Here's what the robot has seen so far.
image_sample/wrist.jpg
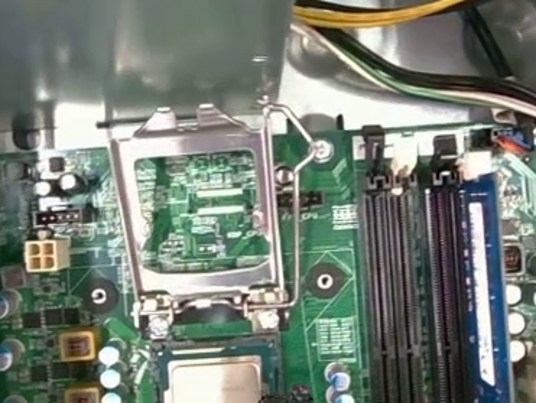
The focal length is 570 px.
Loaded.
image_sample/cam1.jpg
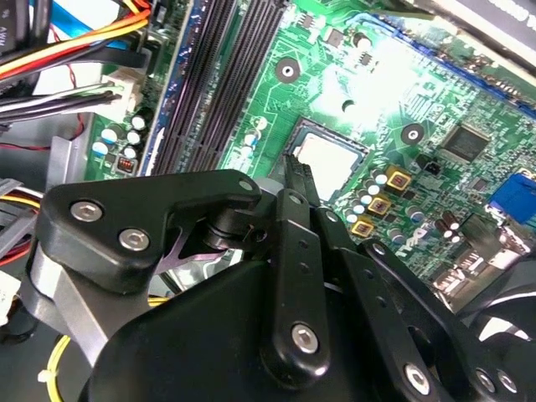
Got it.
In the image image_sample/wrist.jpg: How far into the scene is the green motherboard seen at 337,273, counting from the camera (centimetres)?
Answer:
19.1 cm
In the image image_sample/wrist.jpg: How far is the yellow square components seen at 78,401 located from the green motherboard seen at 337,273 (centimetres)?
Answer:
9.3 cm
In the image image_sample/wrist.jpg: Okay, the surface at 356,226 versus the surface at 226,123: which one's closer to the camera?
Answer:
the surface at 226,123
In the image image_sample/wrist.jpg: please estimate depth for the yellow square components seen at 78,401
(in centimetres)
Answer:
18.2 cm
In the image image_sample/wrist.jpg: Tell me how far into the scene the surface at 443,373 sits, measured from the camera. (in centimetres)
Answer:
18.5 cm
